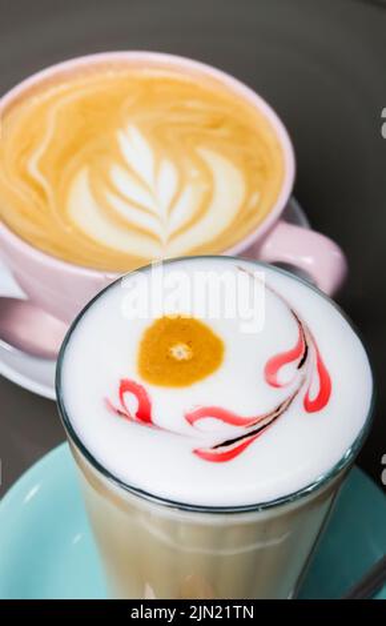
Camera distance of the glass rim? about 14.7 inches
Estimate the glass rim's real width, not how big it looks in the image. about 3.4 inches
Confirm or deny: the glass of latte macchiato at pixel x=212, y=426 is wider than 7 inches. no
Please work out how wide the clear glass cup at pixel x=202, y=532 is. about 3.9 inches
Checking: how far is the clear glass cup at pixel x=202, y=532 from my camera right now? about 15.3 inches
